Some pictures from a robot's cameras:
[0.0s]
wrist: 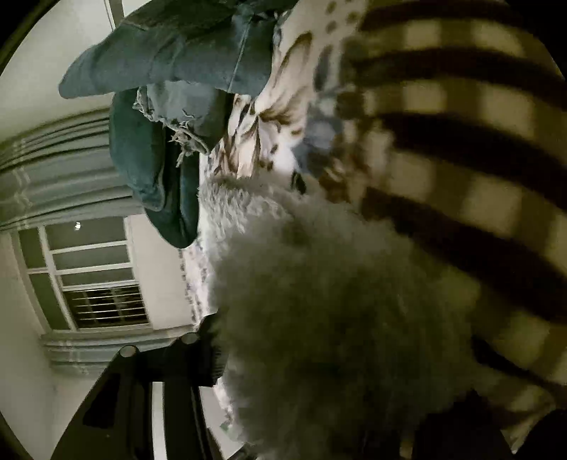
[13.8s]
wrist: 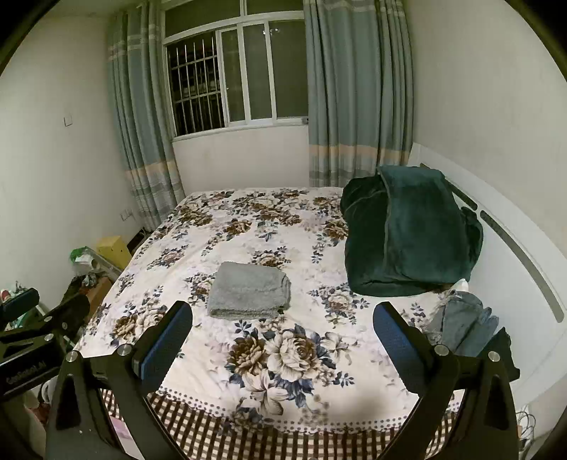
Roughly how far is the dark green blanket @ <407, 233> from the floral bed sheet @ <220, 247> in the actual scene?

0.91 m

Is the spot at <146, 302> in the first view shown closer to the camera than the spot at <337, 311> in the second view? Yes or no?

No

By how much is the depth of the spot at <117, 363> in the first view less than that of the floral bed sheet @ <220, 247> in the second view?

1.08 m

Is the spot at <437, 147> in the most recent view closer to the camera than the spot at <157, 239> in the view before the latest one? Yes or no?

Yes

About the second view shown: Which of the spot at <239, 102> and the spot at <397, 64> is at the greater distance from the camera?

The spot at <239, 102>

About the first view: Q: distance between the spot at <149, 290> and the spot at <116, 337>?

0.78 m

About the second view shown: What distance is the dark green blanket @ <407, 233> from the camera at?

0.76 m

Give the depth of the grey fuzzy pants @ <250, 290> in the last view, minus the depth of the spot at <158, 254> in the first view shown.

-0.88 m

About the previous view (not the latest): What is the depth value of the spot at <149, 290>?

1.76 m

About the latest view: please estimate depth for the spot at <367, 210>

0.96 m

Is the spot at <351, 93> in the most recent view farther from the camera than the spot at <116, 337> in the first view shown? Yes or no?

No

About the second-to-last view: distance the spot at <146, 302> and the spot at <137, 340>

0.49 m

